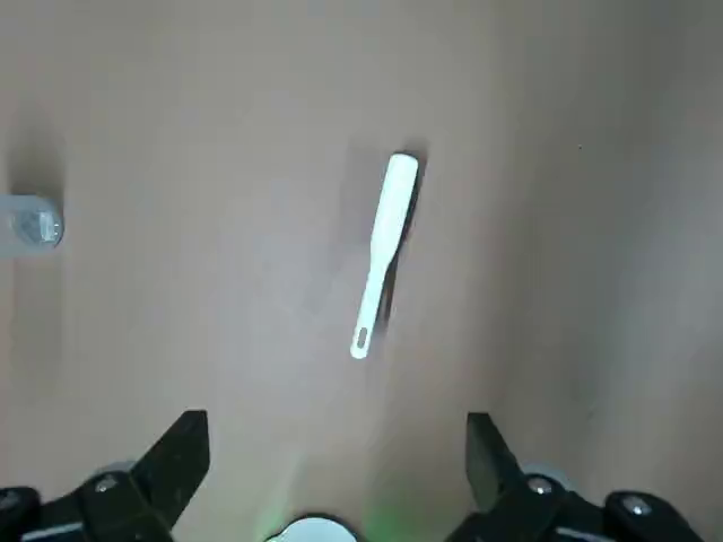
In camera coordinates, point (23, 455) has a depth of 748 millimetres.
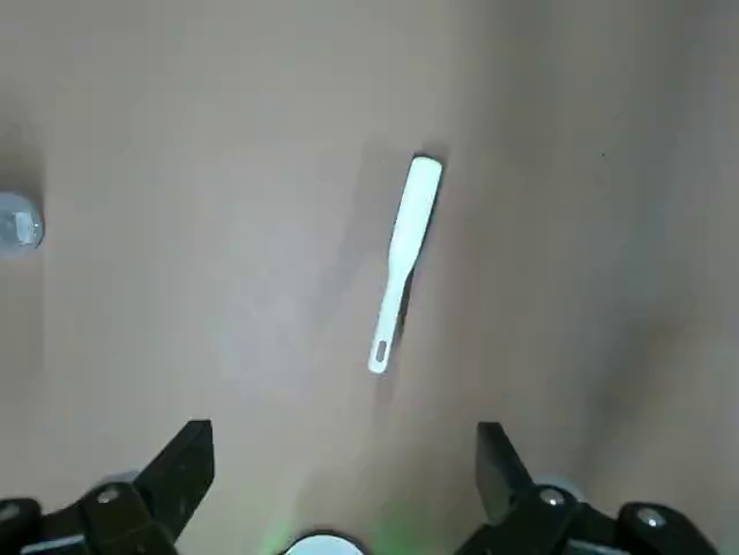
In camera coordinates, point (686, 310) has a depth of 631 millimetres.
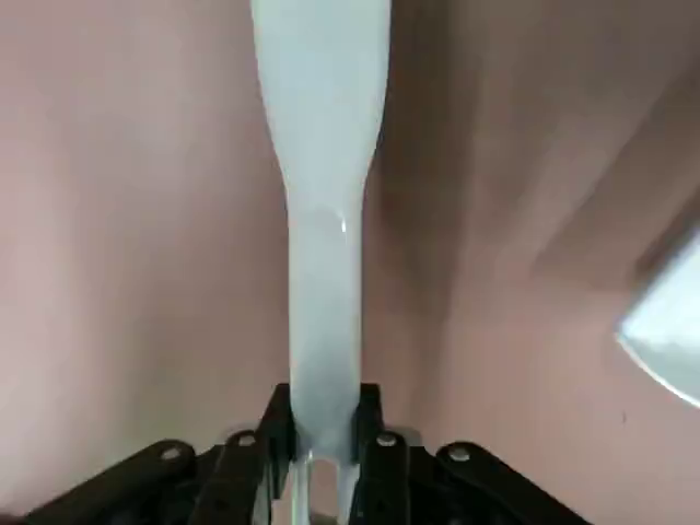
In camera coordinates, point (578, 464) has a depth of 344 millimetres.
